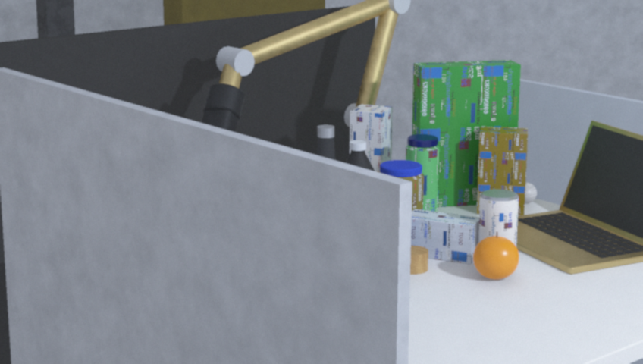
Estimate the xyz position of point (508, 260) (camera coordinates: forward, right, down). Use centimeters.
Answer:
(213.2, 31.0, 13.0)

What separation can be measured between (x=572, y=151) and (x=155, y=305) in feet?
4.48

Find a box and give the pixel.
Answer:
[445,235]

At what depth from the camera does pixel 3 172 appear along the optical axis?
89.21 inches

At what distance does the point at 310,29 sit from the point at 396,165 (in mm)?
381

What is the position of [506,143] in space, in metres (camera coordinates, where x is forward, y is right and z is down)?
(2.502, 0.361, -0.075)

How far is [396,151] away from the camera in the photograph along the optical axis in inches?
228.80

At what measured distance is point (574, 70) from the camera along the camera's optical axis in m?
5.68

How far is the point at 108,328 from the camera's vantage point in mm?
2070

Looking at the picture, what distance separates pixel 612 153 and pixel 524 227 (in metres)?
0.22

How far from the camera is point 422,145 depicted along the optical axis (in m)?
2.49

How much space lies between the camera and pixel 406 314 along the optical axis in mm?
1537

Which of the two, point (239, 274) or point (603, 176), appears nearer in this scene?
point (239, 274)

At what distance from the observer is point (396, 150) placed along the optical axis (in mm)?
5811

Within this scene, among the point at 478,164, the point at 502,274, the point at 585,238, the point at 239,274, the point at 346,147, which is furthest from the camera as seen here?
the point at 346,147

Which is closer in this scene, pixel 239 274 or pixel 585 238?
pixel 239 274

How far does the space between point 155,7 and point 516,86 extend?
3376mm

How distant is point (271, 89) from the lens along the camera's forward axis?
279.8 cm
